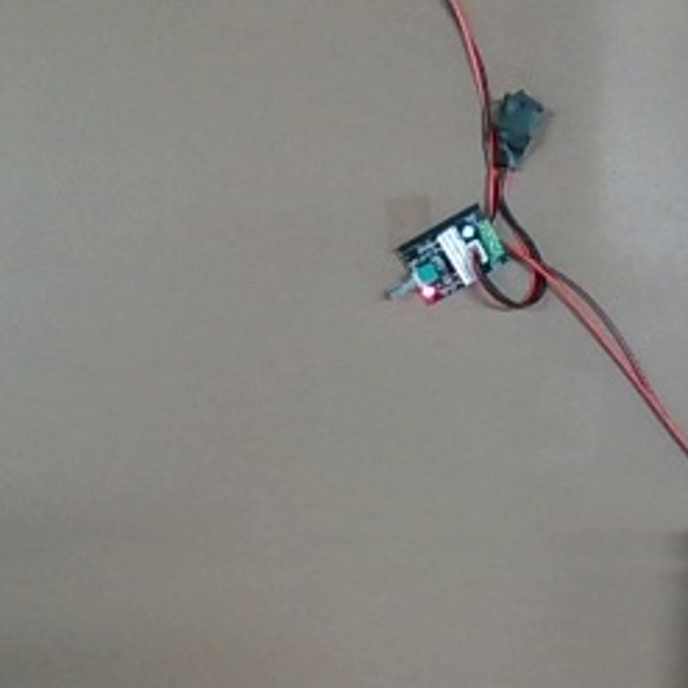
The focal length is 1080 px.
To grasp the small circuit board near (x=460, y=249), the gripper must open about 3.5 cm.
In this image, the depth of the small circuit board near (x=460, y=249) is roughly 56.7 cm.
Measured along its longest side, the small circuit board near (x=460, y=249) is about 6.3 cm.
